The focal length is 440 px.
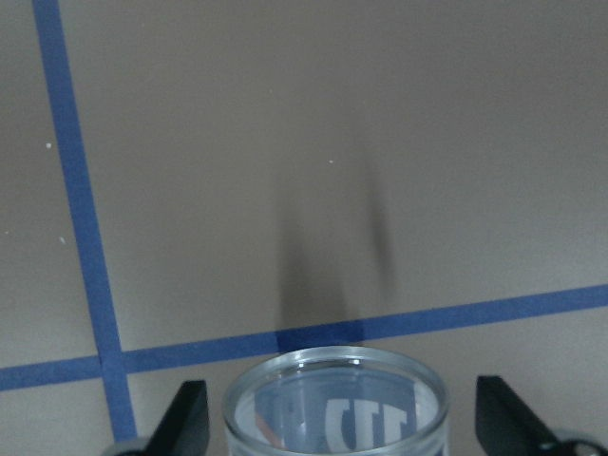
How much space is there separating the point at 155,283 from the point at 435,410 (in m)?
0.131

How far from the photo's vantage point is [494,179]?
186 millimetres

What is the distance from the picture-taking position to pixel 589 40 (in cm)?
18.2

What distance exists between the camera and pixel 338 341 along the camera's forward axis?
0.621ft

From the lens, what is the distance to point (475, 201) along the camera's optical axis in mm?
186

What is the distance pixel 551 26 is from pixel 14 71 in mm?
217

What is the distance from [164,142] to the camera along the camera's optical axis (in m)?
0.178

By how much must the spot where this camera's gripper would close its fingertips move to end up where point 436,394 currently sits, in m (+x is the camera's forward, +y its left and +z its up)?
(0.029, -0.044, -0.013)

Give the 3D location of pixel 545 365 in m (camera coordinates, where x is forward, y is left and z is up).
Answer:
(0.195, -0.107, -0.060)

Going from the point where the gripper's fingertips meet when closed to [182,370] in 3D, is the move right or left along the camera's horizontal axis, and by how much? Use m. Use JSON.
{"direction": "left", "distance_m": 0.064}

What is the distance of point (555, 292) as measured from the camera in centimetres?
19.2

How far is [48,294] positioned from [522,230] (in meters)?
0.200

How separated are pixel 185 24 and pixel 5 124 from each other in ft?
0.269

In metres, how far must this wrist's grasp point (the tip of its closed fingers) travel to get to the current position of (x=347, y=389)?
0.025

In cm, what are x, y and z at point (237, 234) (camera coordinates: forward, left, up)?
(18.3, 2.8, -0.2)

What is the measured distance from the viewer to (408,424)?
18.8 centimetres

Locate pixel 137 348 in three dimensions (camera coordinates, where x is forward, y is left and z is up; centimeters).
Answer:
(18.5, 7.1, -5.0)

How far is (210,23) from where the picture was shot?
17.4 cm

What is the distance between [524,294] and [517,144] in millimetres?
64

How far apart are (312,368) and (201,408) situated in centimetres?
5.7

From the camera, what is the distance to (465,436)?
0.641ft

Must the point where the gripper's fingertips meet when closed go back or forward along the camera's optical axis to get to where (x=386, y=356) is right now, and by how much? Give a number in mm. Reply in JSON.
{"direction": "forward", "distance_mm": 24}
